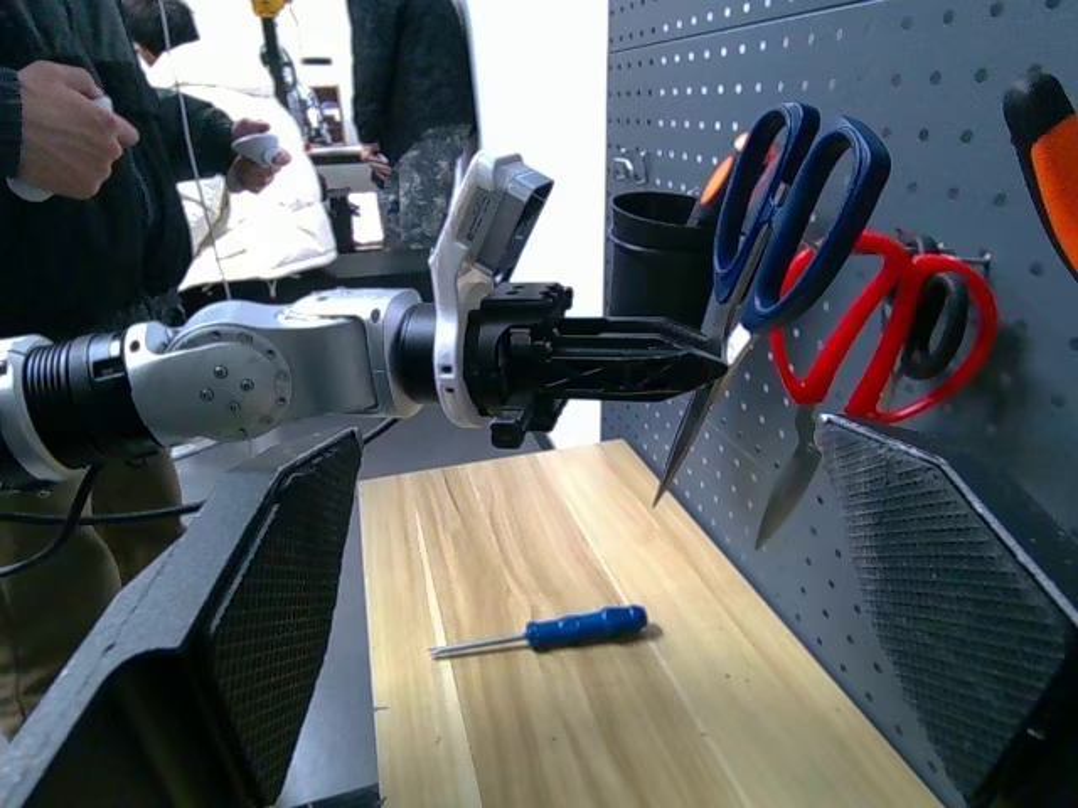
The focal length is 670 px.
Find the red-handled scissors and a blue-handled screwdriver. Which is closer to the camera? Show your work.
Red-handled scissors: at (903, 278), depth ≈ 26.8 cm
Blue-handled screwdriver: at (619, 621), depth ≈ 46.1 cm
Depths: 26.8 < 46.1
Answer: red-handled scissors
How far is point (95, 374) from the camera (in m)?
0.272
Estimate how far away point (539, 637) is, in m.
0.457
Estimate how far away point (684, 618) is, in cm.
48.1
